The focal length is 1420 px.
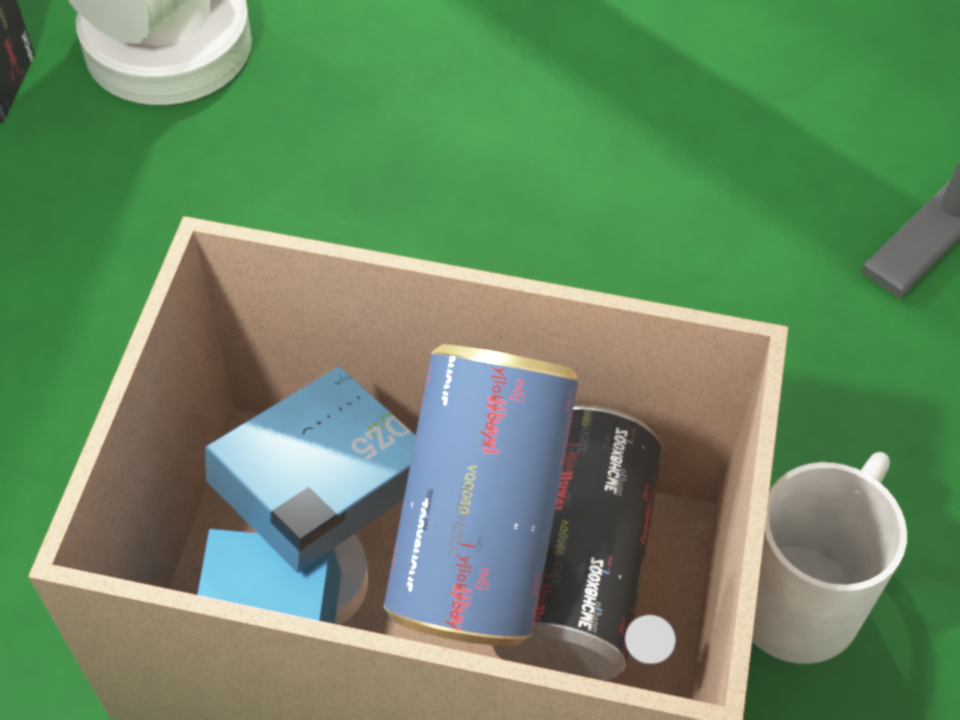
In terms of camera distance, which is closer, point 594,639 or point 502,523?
point 502,523

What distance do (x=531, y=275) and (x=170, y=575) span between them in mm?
294

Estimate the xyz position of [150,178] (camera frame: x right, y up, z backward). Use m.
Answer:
(-0.218, 0.120, -0.941)

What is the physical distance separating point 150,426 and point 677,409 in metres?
0.267

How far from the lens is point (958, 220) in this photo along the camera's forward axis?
0.918 m

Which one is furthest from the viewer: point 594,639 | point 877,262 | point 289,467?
point 877,262

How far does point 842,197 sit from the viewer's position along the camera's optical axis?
0.942m

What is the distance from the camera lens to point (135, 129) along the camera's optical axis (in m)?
0.965

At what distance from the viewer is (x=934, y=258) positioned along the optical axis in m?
0.902

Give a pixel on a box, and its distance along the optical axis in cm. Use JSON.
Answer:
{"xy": [313, 467], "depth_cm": 69.2}

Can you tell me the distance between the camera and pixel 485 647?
758 mm

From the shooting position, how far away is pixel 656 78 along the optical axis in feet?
3.283

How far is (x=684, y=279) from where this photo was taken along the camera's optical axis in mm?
902

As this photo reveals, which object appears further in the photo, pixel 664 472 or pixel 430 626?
pixel 664 472

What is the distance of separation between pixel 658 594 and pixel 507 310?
19.1 cm

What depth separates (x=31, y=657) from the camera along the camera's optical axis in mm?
754

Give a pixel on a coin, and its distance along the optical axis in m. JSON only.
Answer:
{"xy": [650, 639], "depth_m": 0.651}

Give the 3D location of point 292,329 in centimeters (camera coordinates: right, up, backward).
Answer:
(-10.0, 1.6, -75.4)

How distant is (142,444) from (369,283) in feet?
0.443
